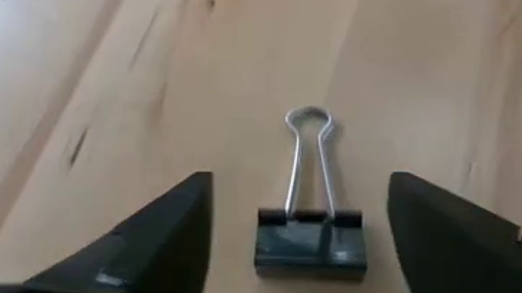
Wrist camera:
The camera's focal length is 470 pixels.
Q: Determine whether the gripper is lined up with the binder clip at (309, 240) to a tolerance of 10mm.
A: no
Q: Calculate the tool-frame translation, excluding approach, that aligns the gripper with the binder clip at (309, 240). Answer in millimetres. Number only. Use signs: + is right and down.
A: (3, 31)
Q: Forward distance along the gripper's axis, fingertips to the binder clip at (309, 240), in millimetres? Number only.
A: 27
